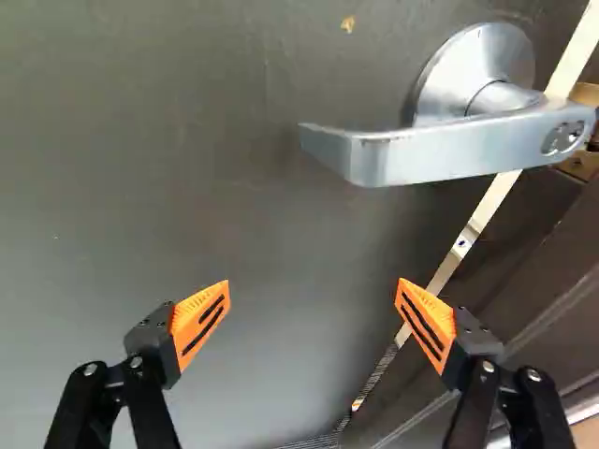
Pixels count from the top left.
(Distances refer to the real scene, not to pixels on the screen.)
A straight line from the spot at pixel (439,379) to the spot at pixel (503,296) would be 146 mm long.
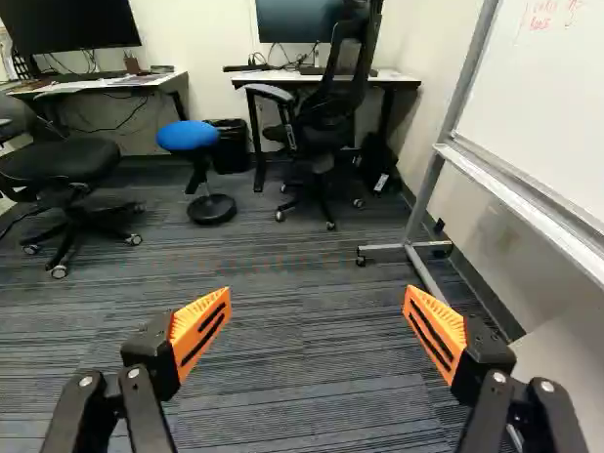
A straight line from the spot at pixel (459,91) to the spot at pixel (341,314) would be 996 mm long.
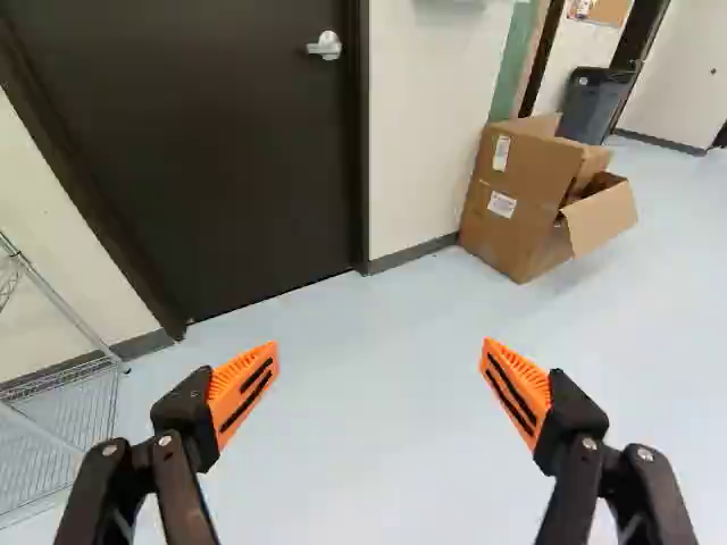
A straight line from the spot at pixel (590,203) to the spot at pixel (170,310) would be 1884 mm long.
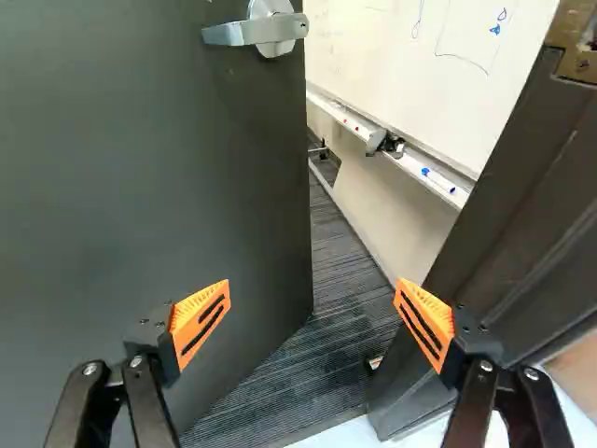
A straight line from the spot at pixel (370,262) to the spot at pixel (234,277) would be 896 mm long.
